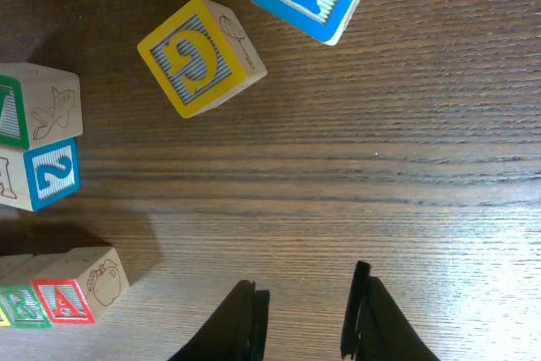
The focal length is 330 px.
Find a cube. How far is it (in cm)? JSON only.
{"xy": [81, 285], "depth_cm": 16.9}
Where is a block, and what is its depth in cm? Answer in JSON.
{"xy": [196, 51], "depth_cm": 11.0}
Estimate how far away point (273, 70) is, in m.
0.138
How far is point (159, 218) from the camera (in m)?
0.176
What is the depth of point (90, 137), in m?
0.166
